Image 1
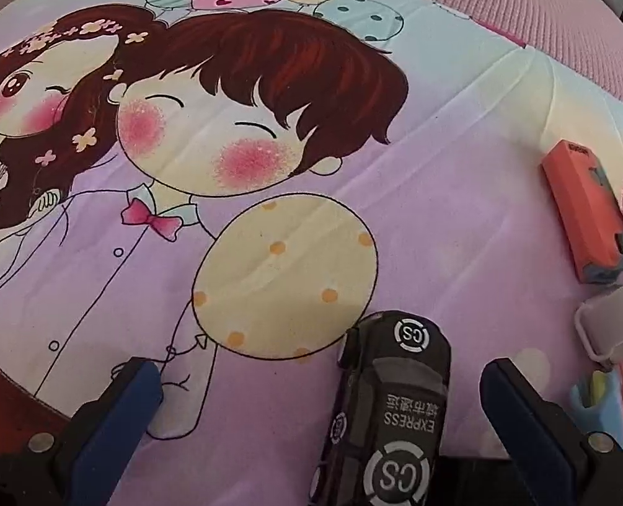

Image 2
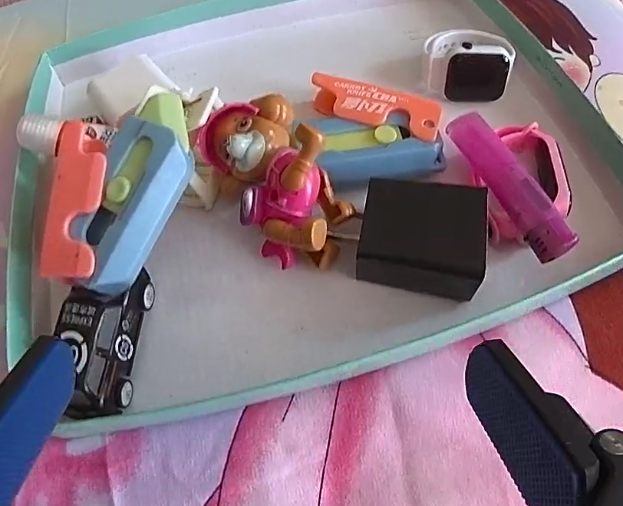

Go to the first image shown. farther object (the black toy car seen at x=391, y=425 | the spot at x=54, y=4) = spot at x=54, y=4
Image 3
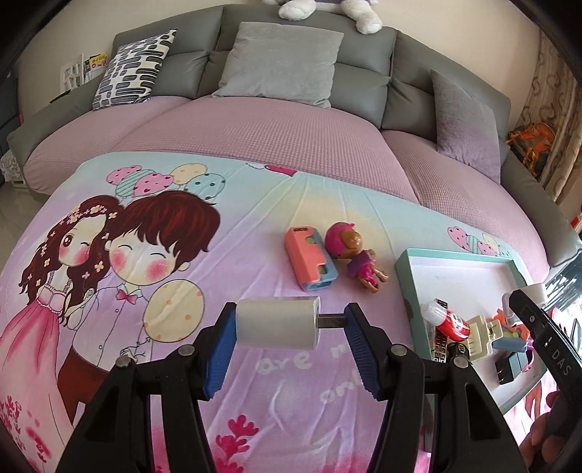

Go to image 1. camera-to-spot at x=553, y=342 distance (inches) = 5
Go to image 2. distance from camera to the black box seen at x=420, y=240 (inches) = 7
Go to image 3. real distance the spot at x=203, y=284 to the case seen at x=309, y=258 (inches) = 4
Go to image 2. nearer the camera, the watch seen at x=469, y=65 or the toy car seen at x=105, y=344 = toy car
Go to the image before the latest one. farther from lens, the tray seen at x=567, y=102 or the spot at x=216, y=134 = tray seen at x=567, y=102
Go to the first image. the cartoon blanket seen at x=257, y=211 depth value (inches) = 6
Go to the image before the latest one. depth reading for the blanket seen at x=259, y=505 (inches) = 6
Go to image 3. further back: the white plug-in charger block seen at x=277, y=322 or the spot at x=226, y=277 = spot at x=226, y=277
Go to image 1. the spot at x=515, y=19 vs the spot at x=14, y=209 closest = spot at x=14, y=209
